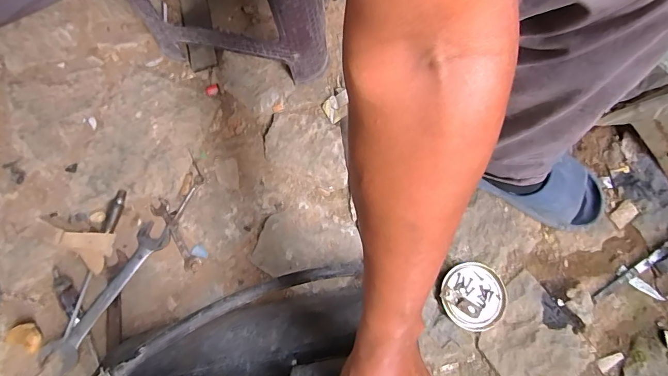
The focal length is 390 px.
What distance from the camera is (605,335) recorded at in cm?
63.6

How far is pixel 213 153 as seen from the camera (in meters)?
0.700

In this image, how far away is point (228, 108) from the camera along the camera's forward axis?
716mm

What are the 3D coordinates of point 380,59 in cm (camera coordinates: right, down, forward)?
(2.4, -6.7, 20.3)

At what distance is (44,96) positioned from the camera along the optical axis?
715mm

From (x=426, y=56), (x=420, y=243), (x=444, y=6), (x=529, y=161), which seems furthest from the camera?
(x=529, y=161)

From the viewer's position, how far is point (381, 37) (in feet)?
0.632

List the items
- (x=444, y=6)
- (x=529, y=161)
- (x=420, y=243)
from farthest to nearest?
(x=529, y=161) → (x=420, y=243) → (x=444, y=6)

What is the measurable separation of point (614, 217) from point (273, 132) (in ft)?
2.012

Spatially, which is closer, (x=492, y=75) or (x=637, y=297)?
(x=492, y=75)

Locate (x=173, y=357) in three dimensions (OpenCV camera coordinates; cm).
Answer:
(-19.6, 20.6, 47.5)

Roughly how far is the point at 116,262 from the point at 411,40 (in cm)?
65.6

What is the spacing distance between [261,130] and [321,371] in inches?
17.60

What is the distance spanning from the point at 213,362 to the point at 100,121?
0.501 m

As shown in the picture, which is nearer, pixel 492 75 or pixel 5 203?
pixel 492 75

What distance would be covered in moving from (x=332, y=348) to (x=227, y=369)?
12.4 centimetres

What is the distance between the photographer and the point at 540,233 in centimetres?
66.8

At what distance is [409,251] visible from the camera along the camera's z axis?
0.256 meters

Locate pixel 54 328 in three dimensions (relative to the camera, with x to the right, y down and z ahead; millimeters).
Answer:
(-462, 233, 646)

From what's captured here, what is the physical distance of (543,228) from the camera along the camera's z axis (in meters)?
0.668

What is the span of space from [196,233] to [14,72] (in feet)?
1.513

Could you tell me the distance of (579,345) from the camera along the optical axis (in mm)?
628

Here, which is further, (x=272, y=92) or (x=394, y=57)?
(x=272, y=92)
